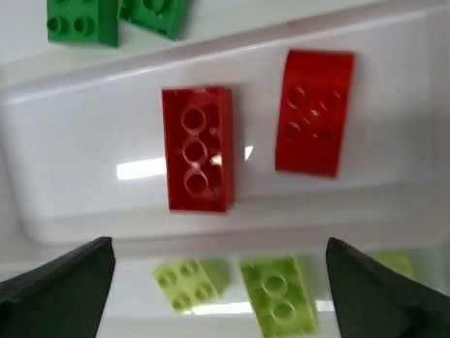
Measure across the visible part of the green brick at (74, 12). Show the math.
Actual size ≈ 3.6 cm
Edges: (47, 12), (115, 12)
Apparent size = 115 - 47 = 68 px
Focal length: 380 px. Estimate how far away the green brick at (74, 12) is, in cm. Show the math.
Depth = focal length * actual size / apparent size = 380 * 3.6 / 68 = 20.1 cm
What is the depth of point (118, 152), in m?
0.229
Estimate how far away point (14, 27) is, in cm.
23.0
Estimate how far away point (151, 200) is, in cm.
23.0
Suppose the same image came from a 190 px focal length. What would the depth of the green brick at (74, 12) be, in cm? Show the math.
Depth = focal length * actual size / apparent size = 190 * 3.6 / 68 = 10.1 cm
